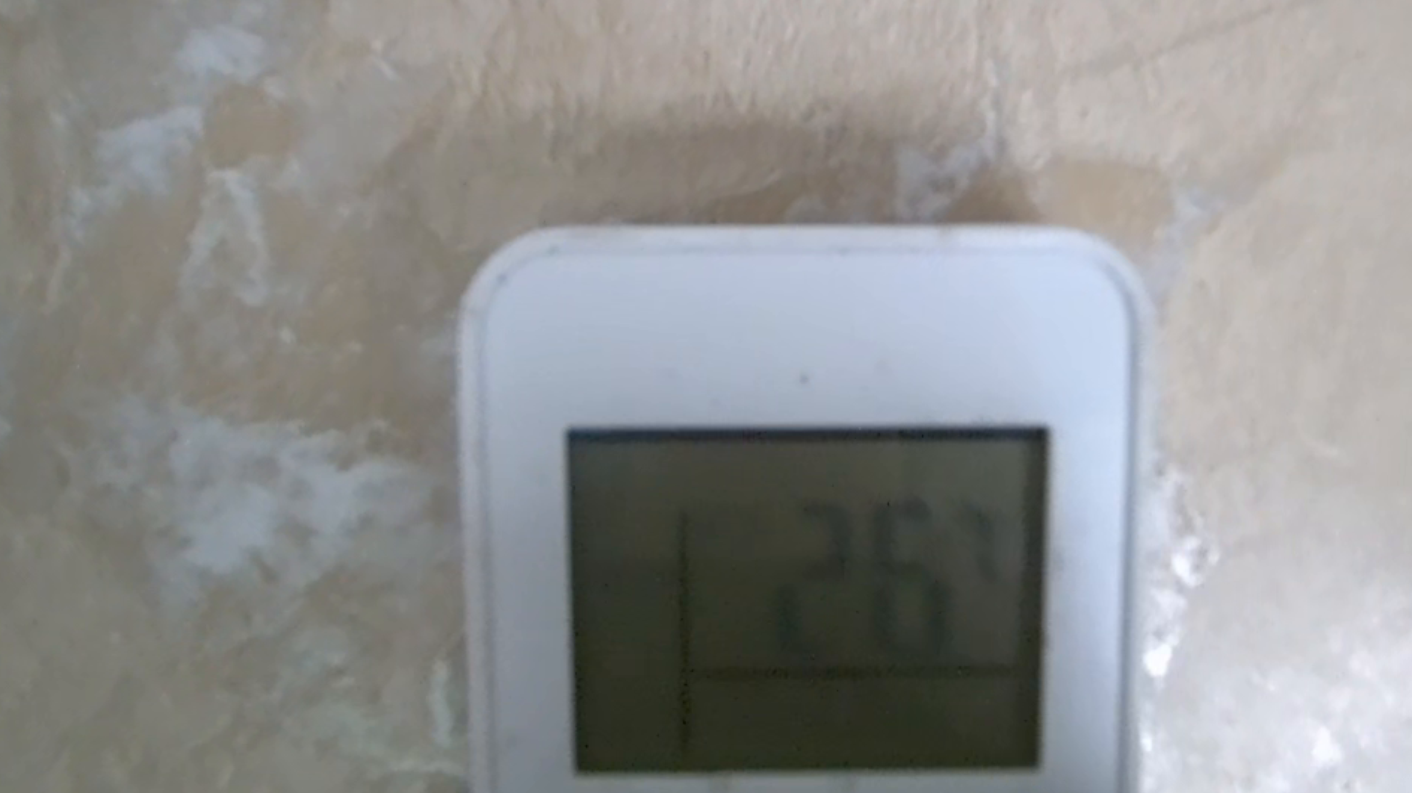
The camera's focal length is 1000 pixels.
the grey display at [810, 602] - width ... 1 inch
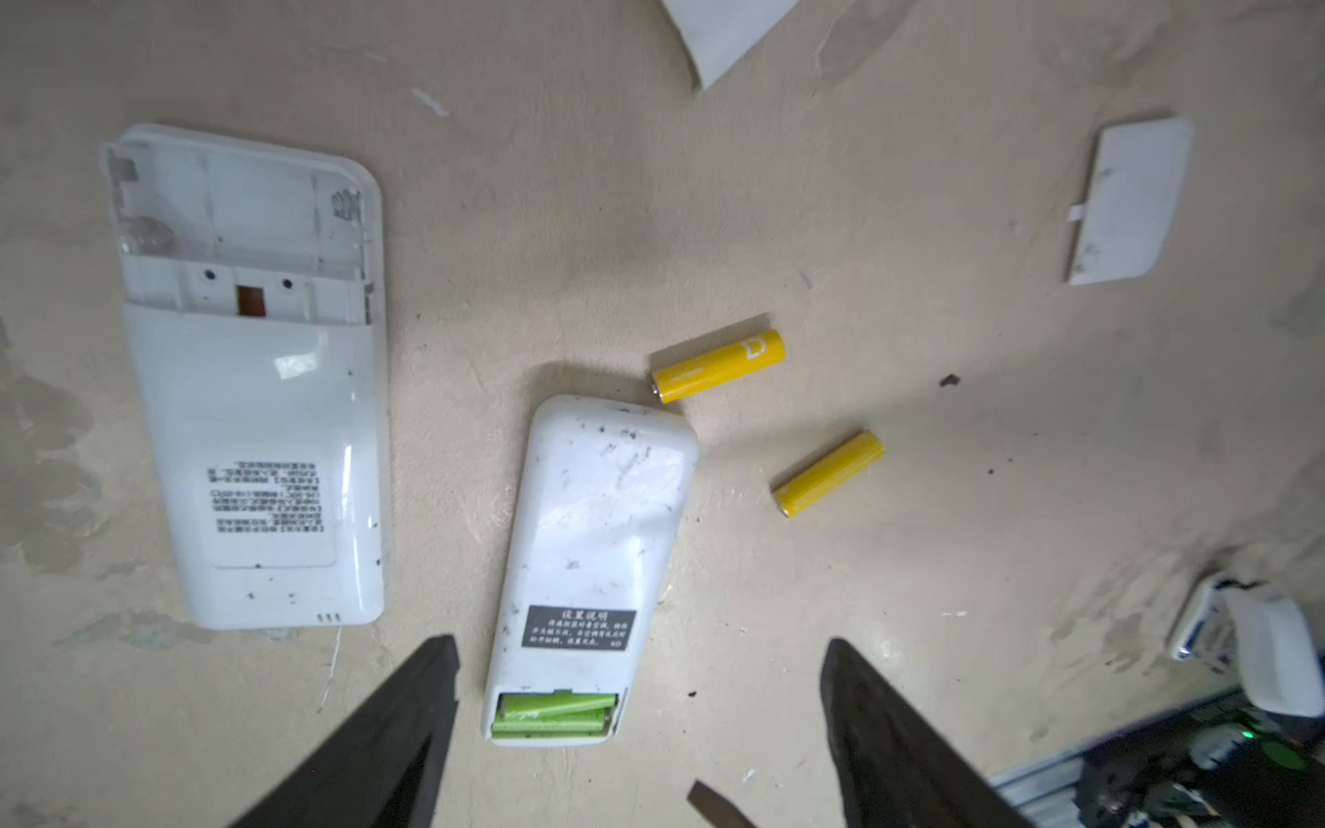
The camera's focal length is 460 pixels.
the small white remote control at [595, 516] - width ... 2 inches
